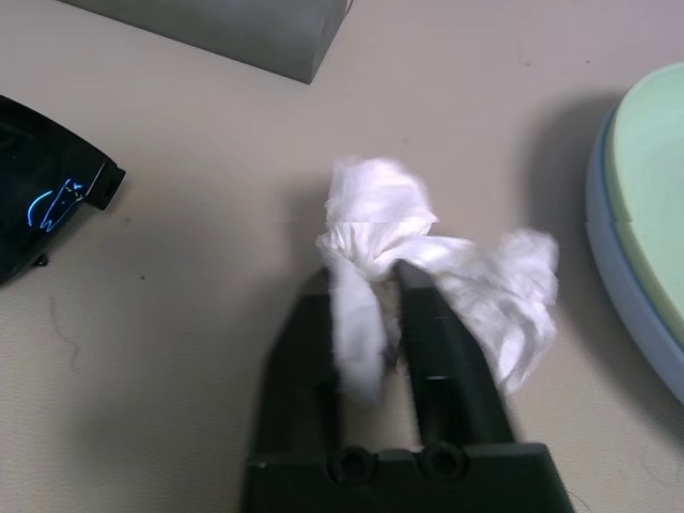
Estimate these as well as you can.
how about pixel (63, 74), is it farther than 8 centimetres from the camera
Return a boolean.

True

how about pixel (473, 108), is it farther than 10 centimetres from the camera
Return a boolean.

True

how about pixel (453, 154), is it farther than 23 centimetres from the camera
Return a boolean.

False

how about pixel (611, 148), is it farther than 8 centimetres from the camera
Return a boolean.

True

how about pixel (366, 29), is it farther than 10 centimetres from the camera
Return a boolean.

True

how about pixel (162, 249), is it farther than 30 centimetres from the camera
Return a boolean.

False

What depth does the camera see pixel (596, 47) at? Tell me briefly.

It's roughly 24.4 centimetres from the lens.

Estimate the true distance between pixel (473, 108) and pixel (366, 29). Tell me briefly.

Somewhere around 7.0 centimetres.

